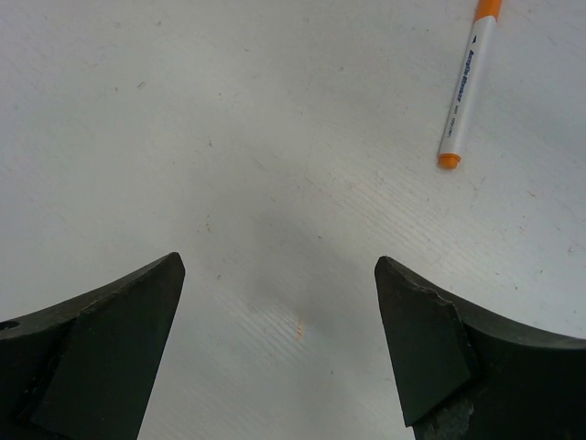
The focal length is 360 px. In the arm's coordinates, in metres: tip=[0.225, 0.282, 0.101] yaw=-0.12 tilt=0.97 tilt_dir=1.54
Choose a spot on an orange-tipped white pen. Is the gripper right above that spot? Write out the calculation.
Orange-tipped white pen: pixel (487, 13)
Spot straight below the gripper: (301, 261)
Offset right in the picture: about 0.115 m
Offset up in the picture: about 0.152 m
Picture right, in the arm's axes = (cos(yaw), sin(yaw)) = (cos(-0.12), sin(-0.12)) = (0.993, -0.120)
Picture up, in the arm's axes = (-sin(yaw), cos(yaw)) = (0.120, 0.993)
Move = offset right * picture right + offset up * picture up = 0.115 * (0.993, -0.120) + 0.152 * (0.120, 0.993) = (0.132, 0.137) m
Goal = tip + move = (0.225, 0.282) + (0.132, 0.137) = (0.357, 0.419) m
Length of the move = sqrt(0.132^2 + 0.137^2) = 0.190 m
Lined up (within 0.02 m)? 0.190 >= 0.02, so no
